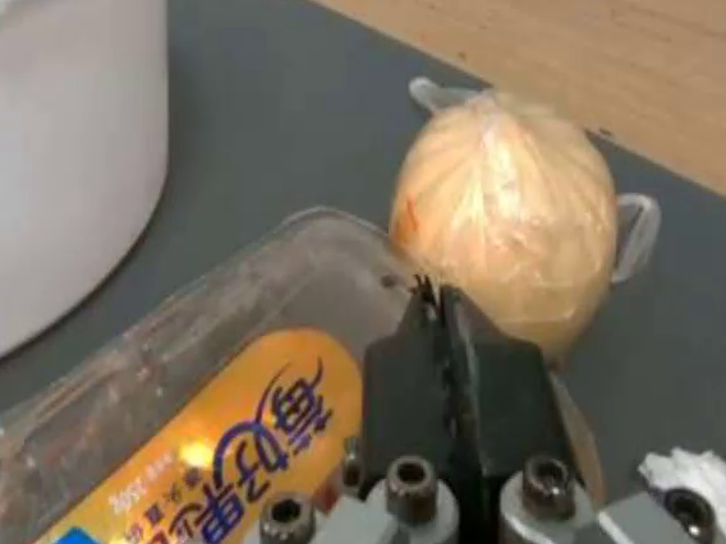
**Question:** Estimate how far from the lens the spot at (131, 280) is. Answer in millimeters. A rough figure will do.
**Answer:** The spot at (131, 280) sits about 237 mm away.

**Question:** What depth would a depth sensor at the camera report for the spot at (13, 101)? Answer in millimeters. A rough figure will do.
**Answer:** Around 177 mm.

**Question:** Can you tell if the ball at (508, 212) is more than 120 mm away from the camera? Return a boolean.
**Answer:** true

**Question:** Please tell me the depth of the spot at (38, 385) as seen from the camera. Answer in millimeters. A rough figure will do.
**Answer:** Estimated at 203 mm.

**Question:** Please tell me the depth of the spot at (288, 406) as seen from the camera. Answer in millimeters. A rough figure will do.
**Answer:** Maybe 150 mm.

